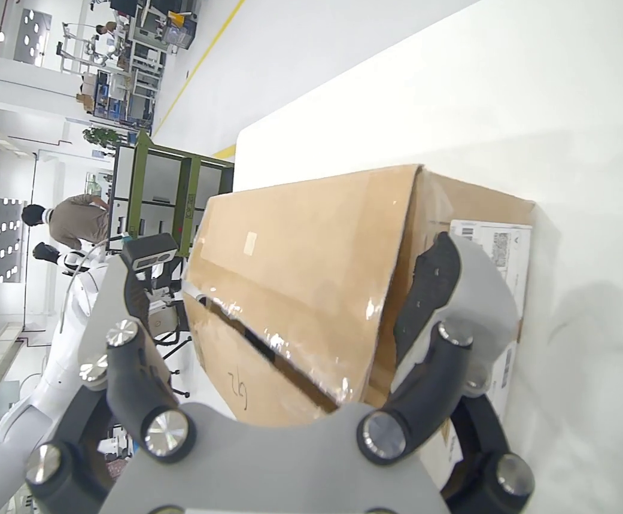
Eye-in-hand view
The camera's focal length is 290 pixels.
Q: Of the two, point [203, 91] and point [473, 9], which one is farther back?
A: Point [203, 91] is more distant.
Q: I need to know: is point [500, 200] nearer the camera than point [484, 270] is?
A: no
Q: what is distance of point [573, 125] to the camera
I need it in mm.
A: 209mm or so.
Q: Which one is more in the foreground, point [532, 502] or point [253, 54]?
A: Point [532, 502] is the nearer one.
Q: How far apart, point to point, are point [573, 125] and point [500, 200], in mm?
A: I get 96mm.
